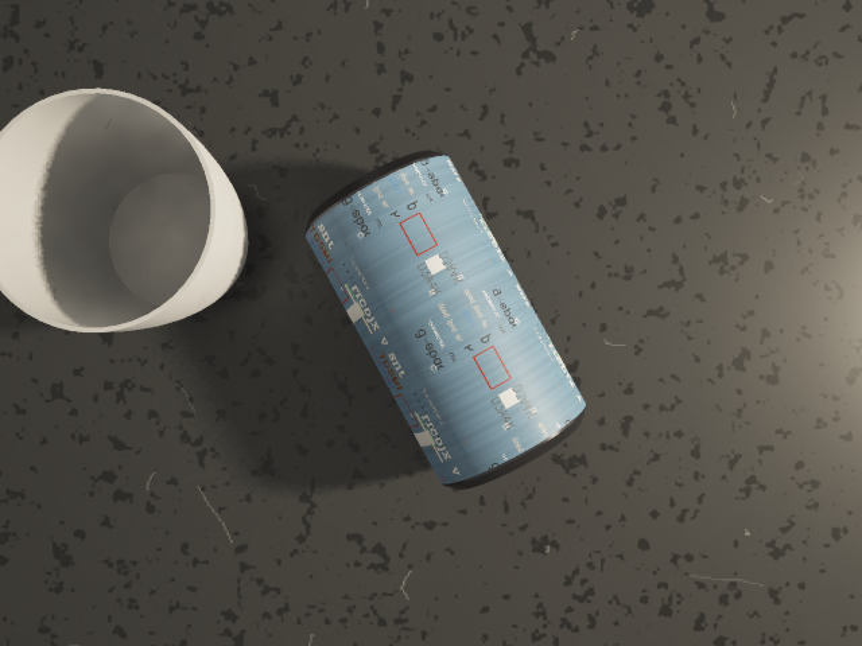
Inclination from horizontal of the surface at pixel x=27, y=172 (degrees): 87°
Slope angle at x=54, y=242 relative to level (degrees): 83°
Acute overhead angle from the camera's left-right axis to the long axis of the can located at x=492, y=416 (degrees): 61°
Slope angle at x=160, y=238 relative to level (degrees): 0°
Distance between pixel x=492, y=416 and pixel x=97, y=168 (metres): 0.188m
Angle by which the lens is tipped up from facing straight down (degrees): 1°
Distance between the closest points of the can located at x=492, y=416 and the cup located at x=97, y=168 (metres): 0.024m
